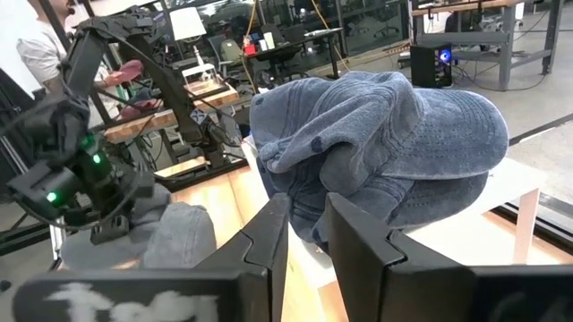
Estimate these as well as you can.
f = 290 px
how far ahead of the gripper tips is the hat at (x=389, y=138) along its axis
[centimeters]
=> ~8.4 cm
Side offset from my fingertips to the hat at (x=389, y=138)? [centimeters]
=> 5.6 cm to the right
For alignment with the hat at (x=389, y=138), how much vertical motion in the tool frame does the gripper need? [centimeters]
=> 0.4 cm up
